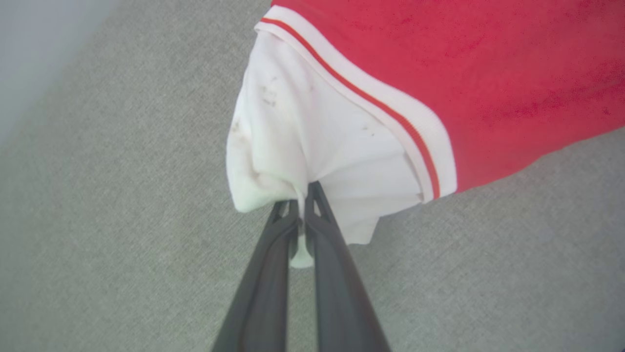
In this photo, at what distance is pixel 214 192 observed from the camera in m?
0.170

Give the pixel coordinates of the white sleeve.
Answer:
(302,127)

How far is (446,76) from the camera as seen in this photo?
148mm

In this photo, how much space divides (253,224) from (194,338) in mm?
92

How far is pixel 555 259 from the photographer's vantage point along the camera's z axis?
0.148 m

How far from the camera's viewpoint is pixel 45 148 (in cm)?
20.3

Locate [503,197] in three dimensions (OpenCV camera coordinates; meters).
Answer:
(0.125, 0.019, 0.150)

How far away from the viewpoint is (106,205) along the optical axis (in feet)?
0.597

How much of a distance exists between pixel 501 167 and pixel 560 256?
0.075m

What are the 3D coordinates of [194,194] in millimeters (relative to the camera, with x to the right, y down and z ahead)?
(-84, 20, 172)

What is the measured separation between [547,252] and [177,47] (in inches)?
12.06

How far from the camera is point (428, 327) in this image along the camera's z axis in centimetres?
15.0

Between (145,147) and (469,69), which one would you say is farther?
(145,147)

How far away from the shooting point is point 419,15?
5.97 inches

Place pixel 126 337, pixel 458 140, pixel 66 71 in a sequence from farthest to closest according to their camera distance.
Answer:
pixel 66 71, pixel 126 337, pixel 458 140

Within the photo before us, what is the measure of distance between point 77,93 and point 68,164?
65 mm

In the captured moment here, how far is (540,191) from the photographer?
0.149 metres

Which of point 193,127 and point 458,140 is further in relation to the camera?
point 193,127
